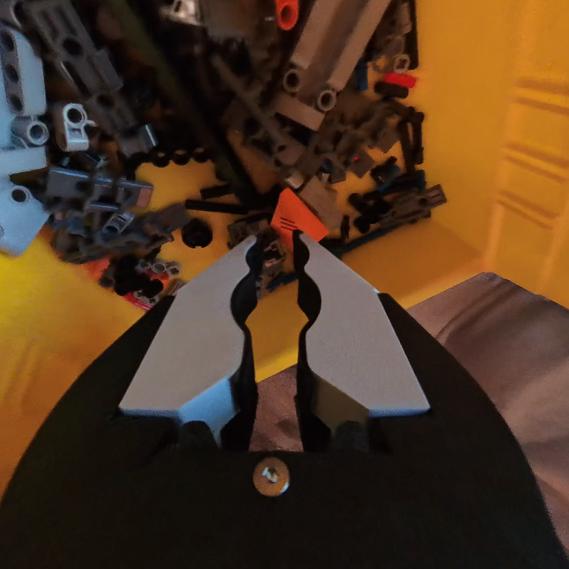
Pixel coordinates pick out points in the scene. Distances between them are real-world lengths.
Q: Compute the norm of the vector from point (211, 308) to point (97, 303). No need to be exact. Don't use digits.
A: Nine centimetres
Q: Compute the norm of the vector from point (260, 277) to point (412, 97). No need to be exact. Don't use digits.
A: Twelve centimetres
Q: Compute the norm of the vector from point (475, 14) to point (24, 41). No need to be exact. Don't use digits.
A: Fourteen centimetres
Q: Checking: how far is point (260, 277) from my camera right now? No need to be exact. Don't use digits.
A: Nineteen centimetres
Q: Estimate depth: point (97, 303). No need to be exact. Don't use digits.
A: Fifteen centimetres
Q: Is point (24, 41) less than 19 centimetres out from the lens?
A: Yes
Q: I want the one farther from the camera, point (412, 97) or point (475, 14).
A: Point (412, 97)
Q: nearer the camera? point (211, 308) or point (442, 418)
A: Point (442, 418)
